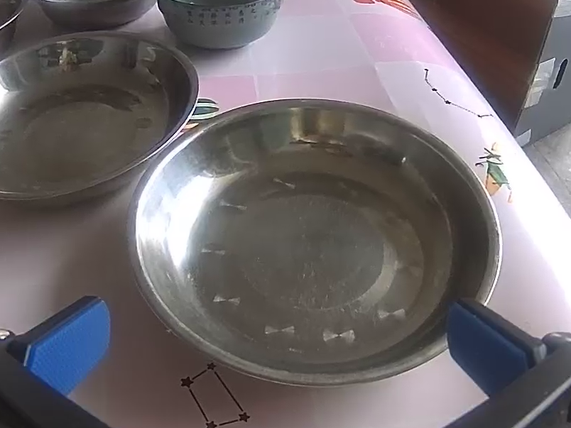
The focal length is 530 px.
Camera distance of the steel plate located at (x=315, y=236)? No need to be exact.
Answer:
31cm
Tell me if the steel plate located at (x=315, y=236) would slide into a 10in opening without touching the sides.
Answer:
yes
